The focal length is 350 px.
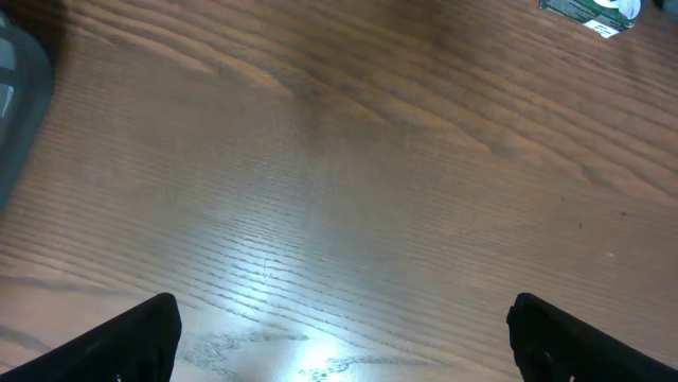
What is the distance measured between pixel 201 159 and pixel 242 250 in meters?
0.076

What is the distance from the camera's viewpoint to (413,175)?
0.272 meters

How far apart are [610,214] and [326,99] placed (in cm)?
25.6

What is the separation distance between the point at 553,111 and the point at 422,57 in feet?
0.381

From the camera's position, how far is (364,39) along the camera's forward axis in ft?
0.849

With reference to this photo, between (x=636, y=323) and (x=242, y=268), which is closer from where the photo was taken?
(x=242, y=268)

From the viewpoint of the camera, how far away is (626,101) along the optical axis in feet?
0.913

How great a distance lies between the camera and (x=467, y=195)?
0.908 feet

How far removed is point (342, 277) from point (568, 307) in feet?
0.648

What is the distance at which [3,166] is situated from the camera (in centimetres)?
23.2

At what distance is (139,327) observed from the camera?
0.266 feet

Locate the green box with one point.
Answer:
(591, 9)

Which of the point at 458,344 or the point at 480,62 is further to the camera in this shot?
the point at 458,344

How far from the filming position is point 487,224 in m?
0.281

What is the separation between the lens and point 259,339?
0.276 m

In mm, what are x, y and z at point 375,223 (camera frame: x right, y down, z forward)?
(27, 25, 274)

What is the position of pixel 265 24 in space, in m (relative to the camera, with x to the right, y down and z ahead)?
(-0.056, -0.123, 0.253)

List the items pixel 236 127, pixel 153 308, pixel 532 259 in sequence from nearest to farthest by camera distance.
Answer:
pixel 153 308 < pixel 236 127 < pixel 532 259
